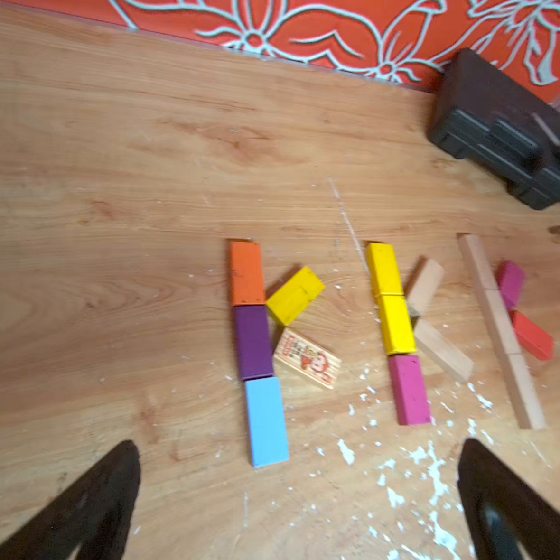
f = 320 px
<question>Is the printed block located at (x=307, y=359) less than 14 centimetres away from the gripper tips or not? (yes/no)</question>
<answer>No</answer>
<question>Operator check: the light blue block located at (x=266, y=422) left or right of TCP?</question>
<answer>Left</answer>
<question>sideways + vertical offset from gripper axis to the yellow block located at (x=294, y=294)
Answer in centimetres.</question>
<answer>Left: 0.4 centimetres; down: 6.9 centimetres</answer>
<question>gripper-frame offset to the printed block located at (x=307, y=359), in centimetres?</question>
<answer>Right: 0.8 centimetres; down: 10.7 centimetres; forward: 16.4 centimetres</answer>
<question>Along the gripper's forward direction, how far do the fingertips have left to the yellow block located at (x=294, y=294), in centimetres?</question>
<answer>Around 20.7 centimetres</answer>
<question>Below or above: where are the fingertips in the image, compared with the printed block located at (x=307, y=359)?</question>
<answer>Below</answer>
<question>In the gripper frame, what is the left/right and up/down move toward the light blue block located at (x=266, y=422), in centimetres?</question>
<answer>Left: 2.6 centimetres; down: 12.6 centimetres</answer>
